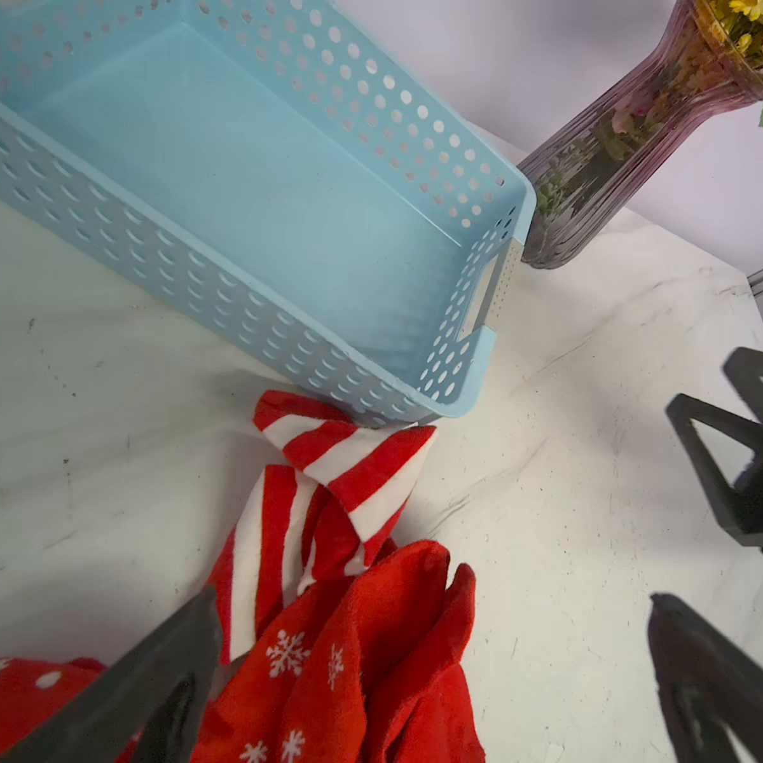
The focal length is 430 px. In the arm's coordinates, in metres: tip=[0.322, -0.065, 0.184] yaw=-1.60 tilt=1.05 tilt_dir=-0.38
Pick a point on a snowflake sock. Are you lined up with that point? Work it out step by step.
Snowflake sock: at (328, 655)
Spot straight below the gripper: (281, 616)
Offset right in the image ≈ 0.014 m
Offset up in the image ≈ -0.015 m
Image right, in the arm's axes = (cos(yaw), sin(yaw)) = (cos(-1.60), sin(-1.60)) = (-0.029, -1.000)
Image up, in the arm's axes = (-sin(yaw), cos(yaw)) = (1.000, -0.029)
Move = offset right × image right + offset up × image up = 0.014 × (-0.029, -1.000) + (-0.015) × (1.000, -0.029) = (-0.015, -0.014) m
New position = tip + move = (0.322, -0.065) + (-0.015, -0.014) = (0.307, -0.079) m
Length of the move = √((-0.015)² + (-0.014)²) = 0.021 m
Lined up (within 0.02 m)? 0.021 ≥ 0.02, so no
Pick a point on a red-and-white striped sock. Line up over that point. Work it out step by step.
Red-and-white striped sock: at (348, 463)
Spot straight below the gripper: (281, 616)
Offset right in the image ≈ 0.013 m
Offset up in the image ≈ 0.063 m
Image right, in the arm's axes = (cos(yaw), sin(yaw)) = (cos(-1.60), sin(-1.60)) = (-0.029, -1.000)
Image up, in the arm's axes = (-sin(yaw), cos(yaw)) = (1.000, -0.029)
Move = offset right × image right + offset up × image up = 0.013 × (-0.029, -1.000) + 0.063 × (1.000, -0.029) = (0.063, -0.015) m
New position = tip + move = (0.322, -0.065) + (0.063, -0.015) = (0.385, -0.080) m
Length of the move = √(0.063² + (-0.015)²) = 0.065 m
Lined up before moving (within 0.02 m)? 0.065 ≥ 0.02, so no
